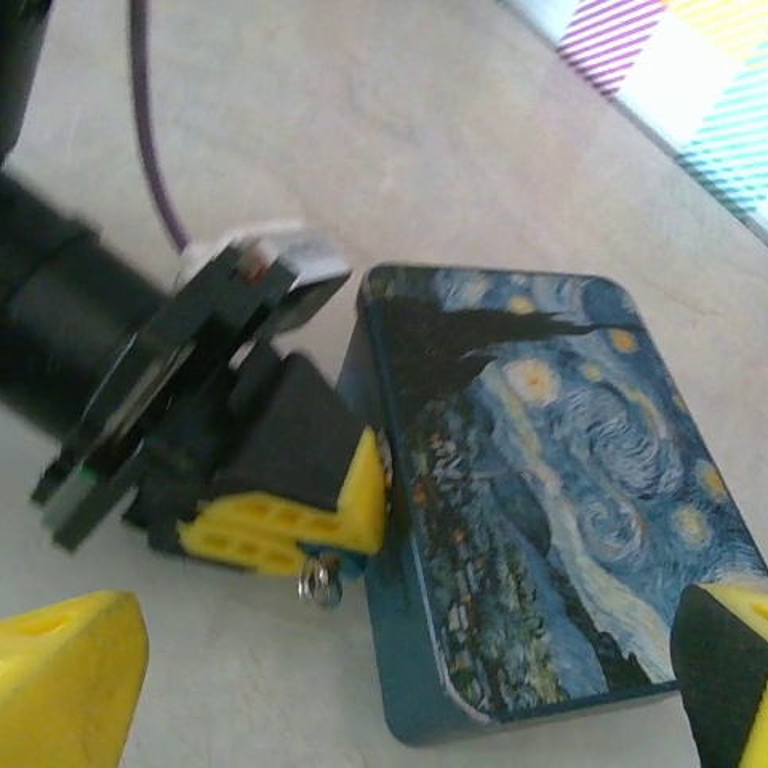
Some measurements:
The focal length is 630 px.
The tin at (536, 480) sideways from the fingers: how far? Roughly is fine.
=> Probably 2 in right.
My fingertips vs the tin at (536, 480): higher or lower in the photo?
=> The fingertips are lower in the photo.
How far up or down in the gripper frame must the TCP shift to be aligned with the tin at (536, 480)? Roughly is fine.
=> The gripper should go 2 in down.
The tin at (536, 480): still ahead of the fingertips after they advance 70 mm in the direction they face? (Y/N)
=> Y
